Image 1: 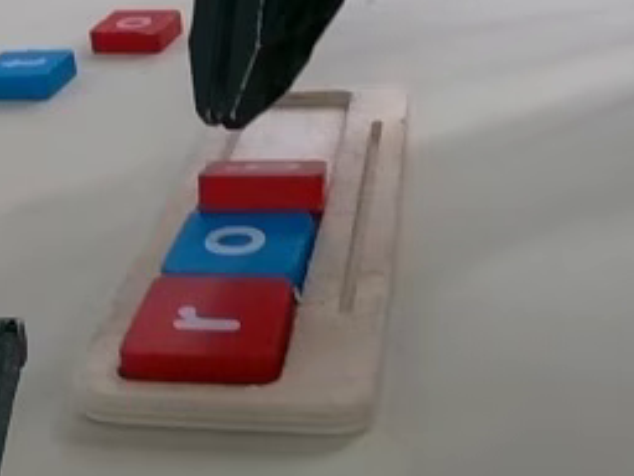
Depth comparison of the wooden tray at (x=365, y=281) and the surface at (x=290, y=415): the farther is the wooden tray at (x=365, y=281).
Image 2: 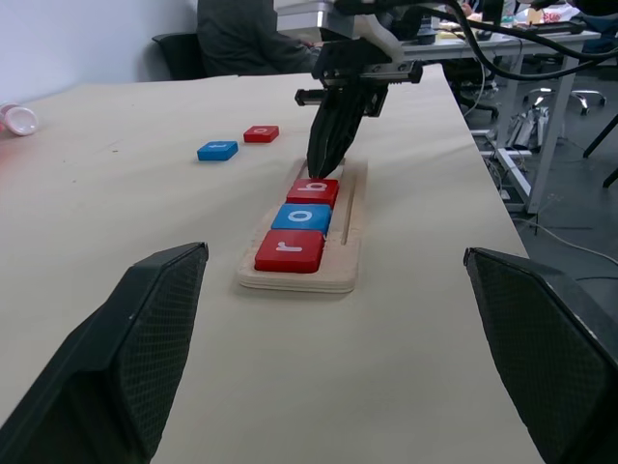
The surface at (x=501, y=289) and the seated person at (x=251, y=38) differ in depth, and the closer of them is the surface at (x=501, y=289).
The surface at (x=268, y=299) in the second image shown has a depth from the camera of 19 centimetres.
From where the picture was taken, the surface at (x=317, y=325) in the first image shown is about 21 centimetres away.
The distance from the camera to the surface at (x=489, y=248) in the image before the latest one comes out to 24 centimetres.
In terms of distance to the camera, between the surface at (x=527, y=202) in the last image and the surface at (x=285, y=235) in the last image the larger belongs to the surface at (x=527, y=202) in the last image.
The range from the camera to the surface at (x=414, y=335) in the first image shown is 22 centimetres.
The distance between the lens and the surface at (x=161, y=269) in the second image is 7 centimetres.
